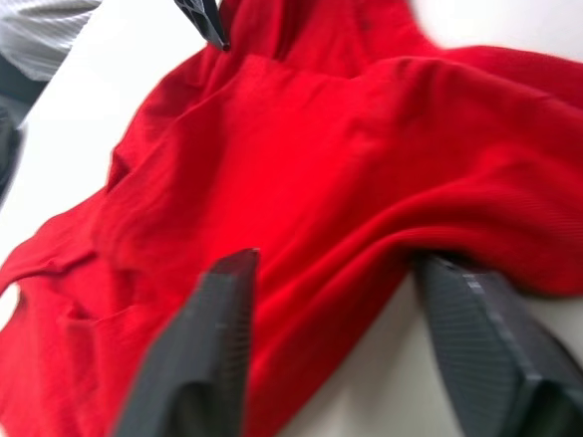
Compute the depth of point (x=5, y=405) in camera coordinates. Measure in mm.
200 millimetres.

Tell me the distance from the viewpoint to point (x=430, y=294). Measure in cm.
7.8 centimetres.

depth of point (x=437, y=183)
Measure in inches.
3.6 inches.

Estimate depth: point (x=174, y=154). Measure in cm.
17.2 centimetres.

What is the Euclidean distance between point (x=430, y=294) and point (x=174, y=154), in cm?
13.0 centimetres.

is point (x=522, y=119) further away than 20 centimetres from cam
No.

